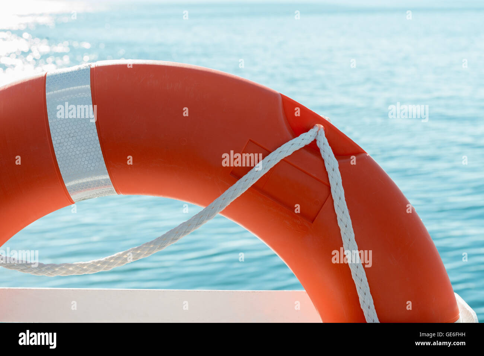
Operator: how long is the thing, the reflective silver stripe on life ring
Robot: 14.3 centimeters
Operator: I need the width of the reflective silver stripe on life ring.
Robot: 4.9 centimeters
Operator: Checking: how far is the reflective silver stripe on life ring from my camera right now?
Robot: 88.3 centimeters
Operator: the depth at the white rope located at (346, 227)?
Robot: 86.8 centimeters
